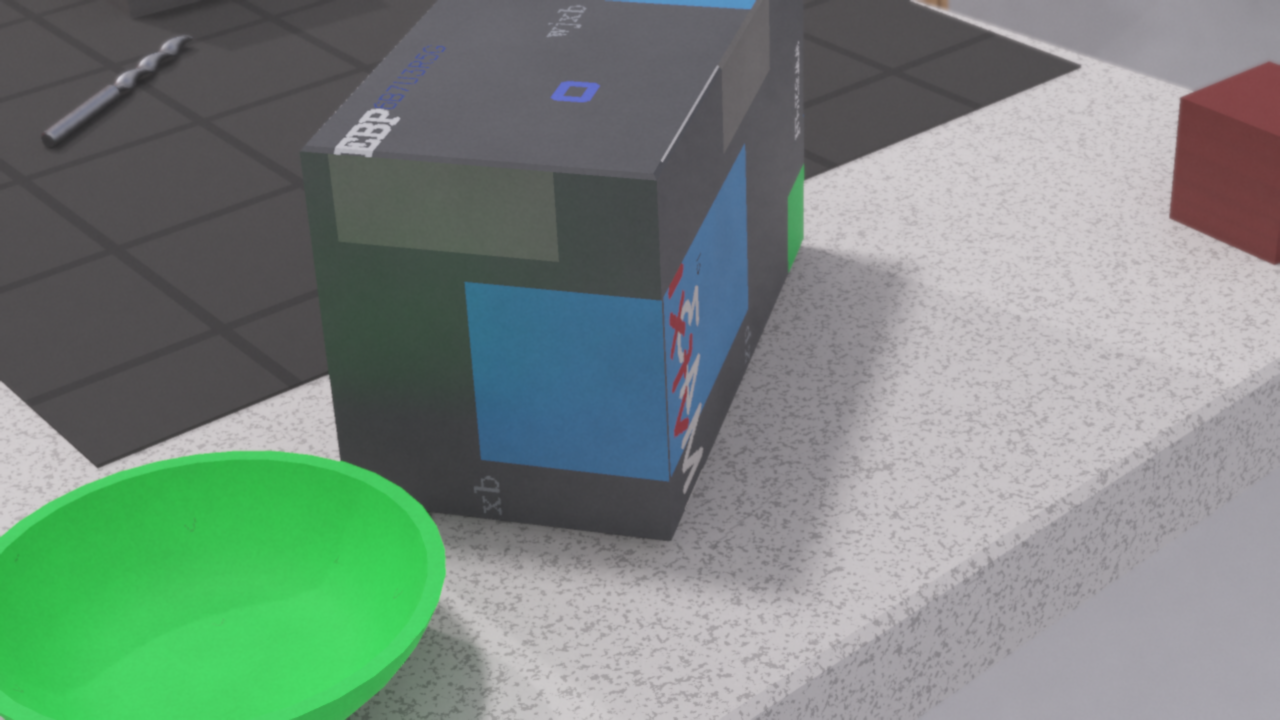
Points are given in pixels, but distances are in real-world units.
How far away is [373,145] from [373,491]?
6.0cm

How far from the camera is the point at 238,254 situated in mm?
508

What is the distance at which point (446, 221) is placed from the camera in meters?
0.380

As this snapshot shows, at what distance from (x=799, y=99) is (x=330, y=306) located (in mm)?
132

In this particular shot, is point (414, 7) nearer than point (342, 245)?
No

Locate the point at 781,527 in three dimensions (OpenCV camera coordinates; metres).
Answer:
(0.026, 0.031, 0.408)

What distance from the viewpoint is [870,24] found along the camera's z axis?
0.612 metres

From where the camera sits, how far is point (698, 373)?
41.0 centimetres

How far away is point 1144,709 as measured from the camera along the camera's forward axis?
1.470 meters

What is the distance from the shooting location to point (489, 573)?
0.399 m

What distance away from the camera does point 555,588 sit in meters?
0.394

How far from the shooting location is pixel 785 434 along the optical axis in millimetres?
435

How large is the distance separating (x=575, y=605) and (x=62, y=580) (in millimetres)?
89

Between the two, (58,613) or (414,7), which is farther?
(414,7)

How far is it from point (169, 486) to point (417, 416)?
0.151ft

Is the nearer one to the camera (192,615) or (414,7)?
(192,615)

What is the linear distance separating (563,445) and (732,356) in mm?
54

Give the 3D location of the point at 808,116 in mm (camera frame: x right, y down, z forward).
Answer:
(43, -62, 561)

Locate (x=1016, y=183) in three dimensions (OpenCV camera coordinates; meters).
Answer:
(0.089, -0.042, 0.525)

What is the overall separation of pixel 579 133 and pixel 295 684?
0.105 metres

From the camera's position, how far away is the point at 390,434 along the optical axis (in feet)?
1.335
